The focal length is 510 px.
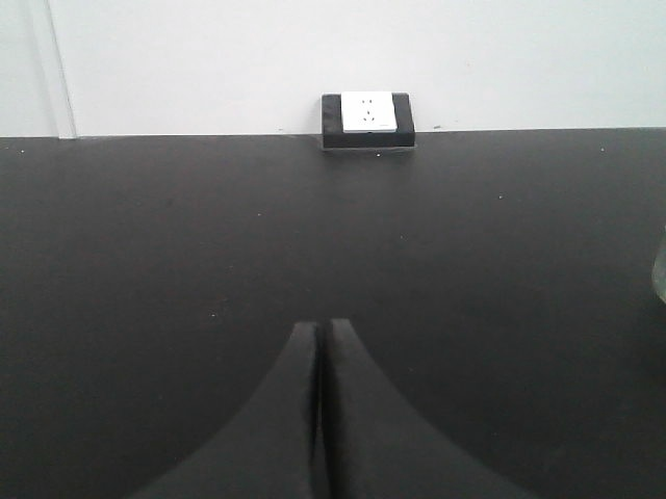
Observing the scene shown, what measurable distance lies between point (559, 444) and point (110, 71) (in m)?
0.812

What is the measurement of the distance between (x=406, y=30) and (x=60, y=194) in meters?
0.561

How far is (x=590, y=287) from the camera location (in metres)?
0.441

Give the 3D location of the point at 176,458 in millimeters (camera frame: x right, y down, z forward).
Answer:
(-78, 126, 281)

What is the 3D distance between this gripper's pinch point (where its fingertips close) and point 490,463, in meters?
0.208

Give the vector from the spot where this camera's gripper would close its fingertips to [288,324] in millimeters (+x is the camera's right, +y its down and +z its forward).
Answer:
(-25, 45, 272)

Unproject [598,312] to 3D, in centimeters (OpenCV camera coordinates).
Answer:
(21.8, 6.7, 40.8)

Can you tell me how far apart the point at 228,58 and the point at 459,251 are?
1.724 ft

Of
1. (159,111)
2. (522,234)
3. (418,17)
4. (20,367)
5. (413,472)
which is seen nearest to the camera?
(413,472)

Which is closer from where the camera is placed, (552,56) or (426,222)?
(426,222)

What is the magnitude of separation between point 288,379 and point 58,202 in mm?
617

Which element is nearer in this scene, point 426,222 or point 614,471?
point 614,471

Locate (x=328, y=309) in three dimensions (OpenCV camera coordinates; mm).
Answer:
(6, 66, 412)

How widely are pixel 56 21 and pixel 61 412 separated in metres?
0.699

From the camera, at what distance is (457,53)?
0.838 metres

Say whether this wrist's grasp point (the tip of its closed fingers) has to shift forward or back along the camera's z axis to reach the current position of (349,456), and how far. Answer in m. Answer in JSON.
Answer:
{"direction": "back", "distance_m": 0.053}

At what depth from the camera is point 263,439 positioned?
7.1cm

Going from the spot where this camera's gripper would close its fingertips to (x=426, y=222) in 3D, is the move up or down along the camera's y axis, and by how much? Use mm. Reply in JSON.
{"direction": "up", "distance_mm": 34}

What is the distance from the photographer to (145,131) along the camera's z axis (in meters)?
0.882

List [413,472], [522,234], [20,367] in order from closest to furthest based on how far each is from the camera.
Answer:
[413,472], [20,367], [522,234]

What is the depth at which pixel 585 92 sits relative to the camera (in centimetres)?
87.3

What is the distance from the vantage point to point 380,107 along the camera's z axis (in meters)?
0.827

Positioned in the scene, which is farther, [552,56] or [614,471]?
[552,56]

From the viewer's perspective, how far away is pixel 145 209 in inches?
23.58

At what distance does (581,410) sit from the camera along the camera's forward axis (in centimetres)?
31.5

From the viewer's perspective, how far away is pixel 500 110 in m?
0.884

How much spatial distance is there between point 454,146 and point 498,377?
0.537 meters
